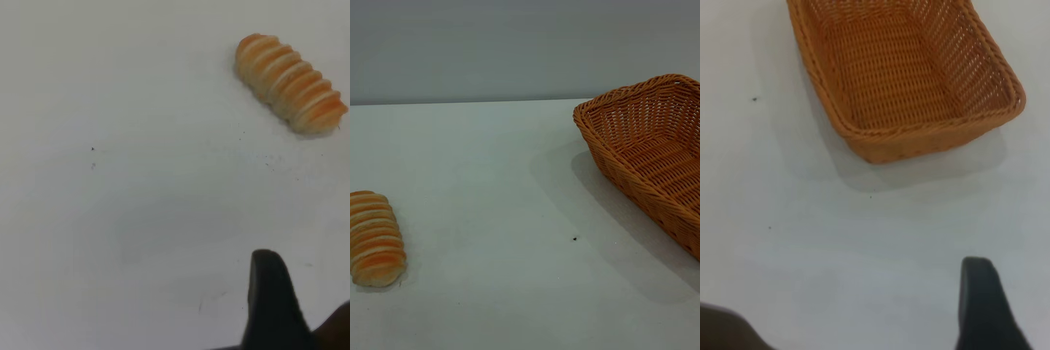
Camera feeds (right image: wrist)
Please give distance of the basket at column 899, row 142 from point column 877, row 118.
113 mm
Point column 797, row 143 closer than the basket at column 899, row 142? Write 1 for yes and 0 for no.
0
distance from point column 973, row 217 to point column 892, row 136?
135 mm
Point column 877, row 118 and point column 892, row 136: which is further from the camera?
point column 877, row 118
